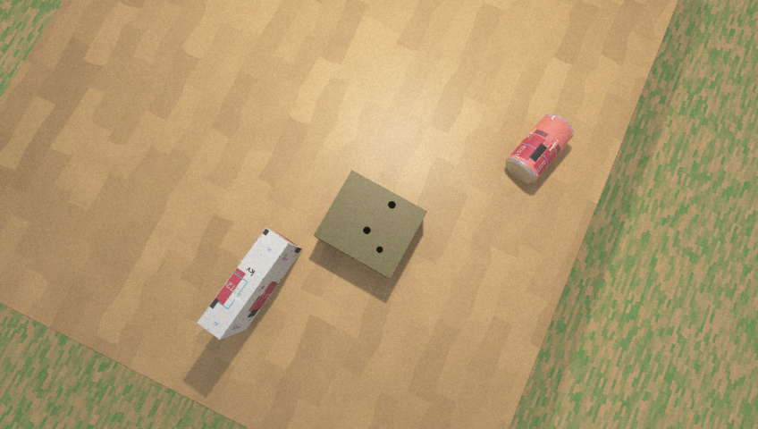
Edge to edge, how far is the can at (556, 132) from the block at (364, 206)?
Around 18.2 cm
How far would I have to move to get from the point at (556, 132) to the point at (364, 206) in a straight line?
Around 37.2 cm
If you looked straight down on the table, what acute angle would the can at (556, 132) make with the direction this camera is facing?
Around 39 deg
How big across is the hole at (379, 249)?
Around 1.2 cm
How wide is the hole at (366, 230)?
Around 1.4 cm
